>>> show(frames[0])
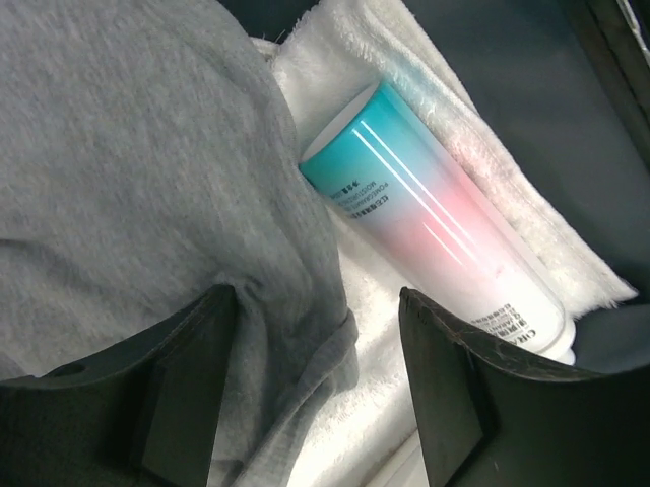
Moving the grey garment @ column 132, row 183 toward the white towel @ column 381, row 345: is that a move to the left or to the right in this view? right
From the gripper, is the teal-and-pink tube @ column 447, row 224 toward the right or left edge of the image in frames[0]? right
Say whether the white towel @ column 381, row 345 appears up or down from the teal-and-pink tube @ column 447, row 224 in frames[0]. down
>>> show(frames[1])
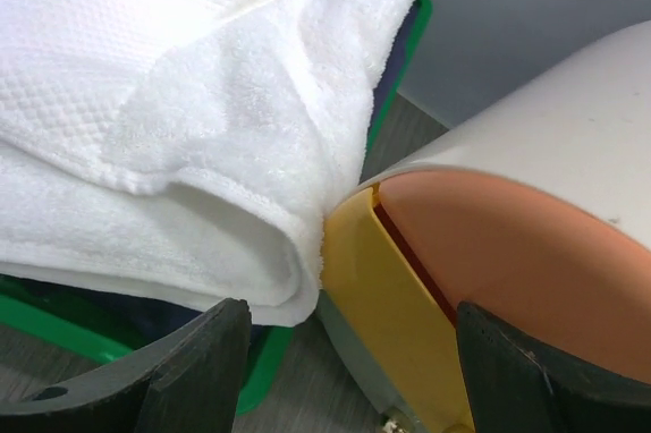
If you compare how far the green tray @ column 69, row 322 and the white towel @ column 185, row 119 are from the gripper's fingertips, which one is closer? white towel
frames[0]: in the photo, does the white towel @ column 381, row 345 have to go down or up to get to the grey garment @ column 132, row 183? up
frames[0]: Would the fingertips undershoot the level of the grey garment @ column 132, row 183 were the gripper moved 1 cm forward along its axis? yes
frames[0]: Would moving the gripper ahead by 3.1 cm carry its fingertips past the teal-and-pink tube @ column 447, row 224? yes
